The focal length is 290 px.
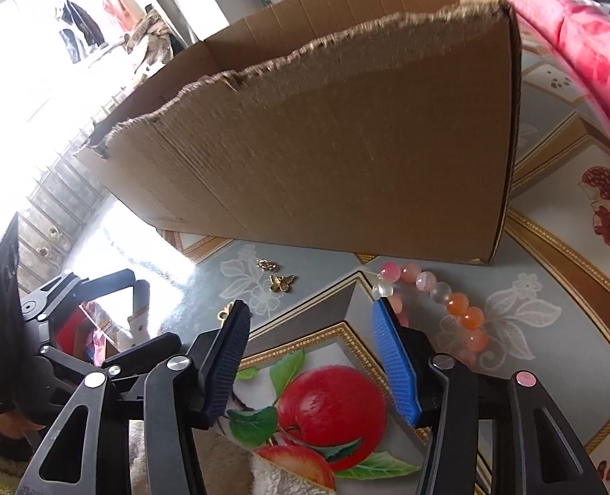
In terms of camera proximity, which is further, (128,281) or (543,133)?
(128,281)

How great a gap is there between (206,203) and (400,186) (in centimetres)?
11.2

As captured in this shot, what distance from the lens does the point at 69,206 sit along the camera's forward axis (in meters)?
1.774

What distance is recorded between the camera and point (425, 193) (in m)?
0.091

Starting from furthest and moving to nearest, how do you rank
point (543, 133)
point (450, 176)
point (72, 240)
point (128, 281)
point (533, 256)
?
point (72, 240) > point (128, 281) > point (543, 133) > point (533, 256) > point (450, 176)

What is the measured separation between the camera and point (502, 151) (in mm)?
63

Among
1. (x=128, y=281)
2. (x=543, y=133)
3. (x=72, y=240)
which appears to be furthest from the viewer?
(x=72, y=240)

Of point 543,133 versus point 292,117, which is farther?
point 543,133

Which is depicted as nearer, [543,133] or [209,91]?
[209,91]

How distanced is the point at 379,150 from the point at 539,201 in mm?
105

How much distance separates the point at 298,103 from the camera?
77mm

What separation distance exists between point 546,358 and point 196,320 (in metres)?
0.188

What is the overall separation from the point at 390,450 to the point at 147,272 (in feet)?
0.729

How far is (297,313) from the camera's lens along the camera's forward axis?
0.475 feet

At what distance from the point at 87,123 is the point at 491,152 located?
2.780 m

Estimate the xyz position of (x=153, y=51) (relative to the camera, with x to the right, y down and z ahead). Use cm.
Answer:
(-105.6, -132.8, 144.6)

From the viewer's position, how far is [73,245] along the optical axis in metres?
1.784

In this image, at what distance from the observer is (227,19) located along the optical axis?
1.310 metres

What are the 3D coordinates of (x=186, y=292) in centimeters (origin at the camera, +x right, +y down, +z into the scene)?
(-8.3, 3.2, 18.9)

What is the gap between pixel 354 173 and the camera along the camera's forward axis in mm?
96

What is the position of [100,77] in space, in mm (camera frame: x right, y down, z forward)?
(-1845, -1492, 1771)

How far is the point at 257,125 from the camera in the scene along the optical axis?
0.297 feet

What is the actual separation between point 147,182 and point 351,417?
6.91 inches
